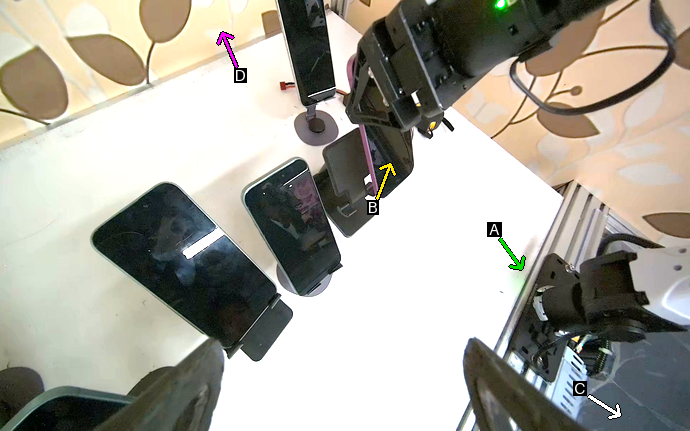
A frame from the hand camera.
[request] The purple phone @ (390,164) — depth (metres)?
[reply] 0.282 meters
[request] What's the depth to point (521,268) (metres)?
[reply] 0.423 meters
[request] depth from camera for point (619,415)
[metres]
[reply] 0.349 meters
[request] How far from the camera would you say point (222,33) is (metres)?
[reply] 0.507 meters
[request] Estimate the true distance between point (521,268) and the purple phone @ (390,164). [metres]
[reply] 0.327 meters
